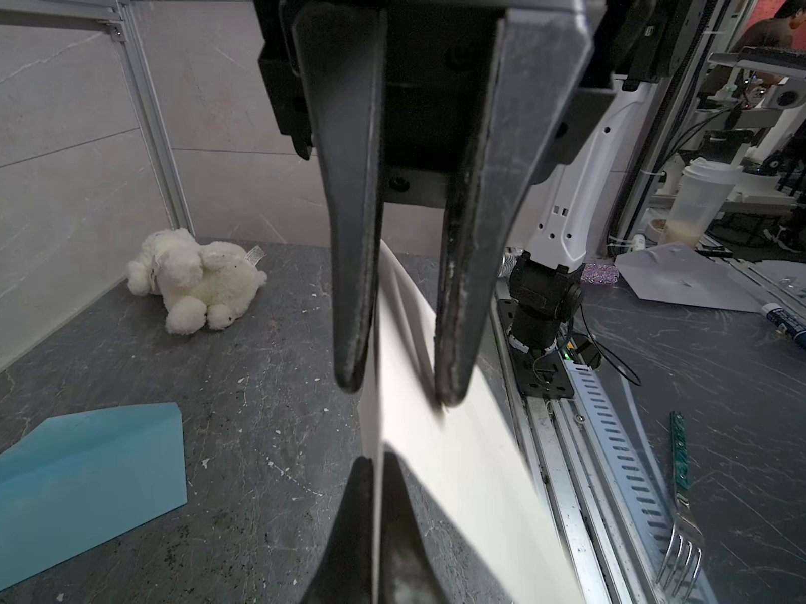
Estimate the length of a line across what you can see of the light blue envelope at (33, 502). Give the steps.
Actual size ≈ 12.4 cm
Opposite edges: (8, 449), (61, 561)
Apparent size = √((61 - 8)² + (561 - 449)²) = 124 px
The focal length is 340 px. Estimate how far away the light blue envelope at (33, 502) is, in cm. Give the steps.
Depth = focal length × actual size / apparent size = 340 × 12.4 / 124 = 34.0 cm
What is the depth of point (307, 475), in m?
0.365
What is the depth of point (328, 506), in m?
0.340
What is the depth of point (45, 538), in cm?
31.5
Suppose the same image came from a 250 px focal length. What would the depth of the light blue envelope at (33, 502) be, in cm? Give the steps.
Depth = focal length × actual size / apparent size = 250 × 12.4 / 124 = 25.0 cm
